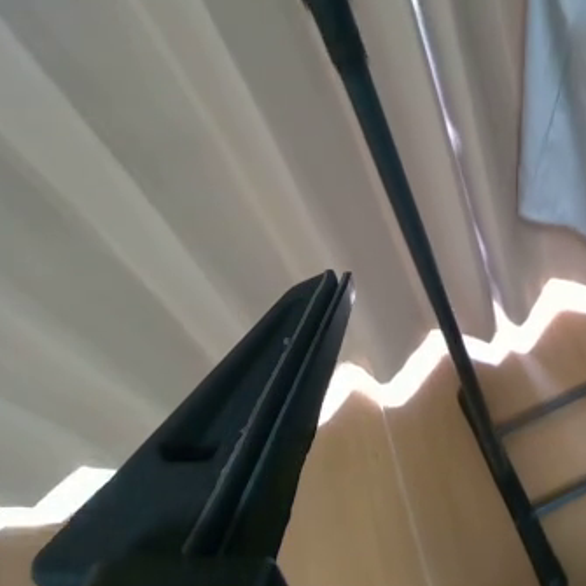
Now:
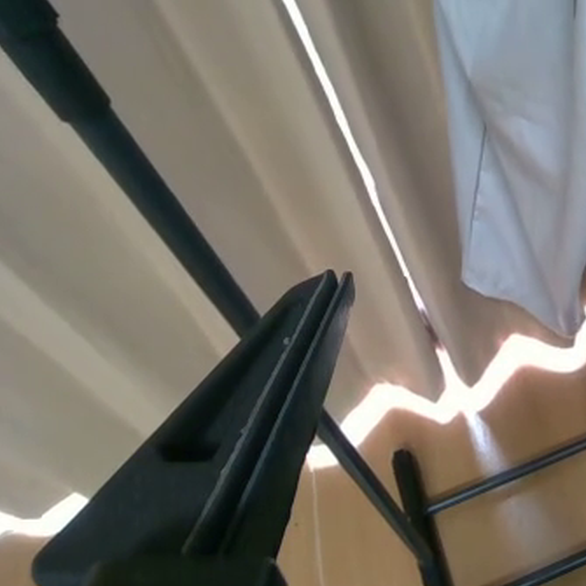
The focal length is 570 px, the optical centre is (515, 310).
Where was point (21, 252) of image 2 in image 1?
[176, 203]
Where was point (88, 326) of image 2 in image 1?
[216, 271]
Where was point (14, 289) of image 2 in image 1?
[165, 237]
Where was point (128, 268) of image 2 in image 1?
[260, 216]
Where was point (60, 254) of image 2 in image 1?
[206, 204]
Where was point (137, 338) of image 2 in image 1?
[253, 283]
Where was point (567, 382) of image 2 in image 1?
out of view
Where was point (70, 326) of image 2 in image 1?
[202, 271]
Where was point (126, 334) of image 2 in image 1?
[246, 279]
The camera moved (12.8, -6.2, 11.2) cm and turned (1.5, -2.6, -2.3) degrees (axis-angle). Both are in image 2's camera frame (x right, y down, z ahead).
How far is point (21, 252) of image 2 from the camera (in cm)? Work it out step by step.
In image 1: (176, 203)
Lens distortion: too large to triangulate
Depth ~ 53.6 cm
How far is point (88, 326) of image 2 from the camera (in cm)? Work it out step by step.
In image 1: (216, 271)
Lens distortion: too large to triangulate
Depth ~ 61.8 cm
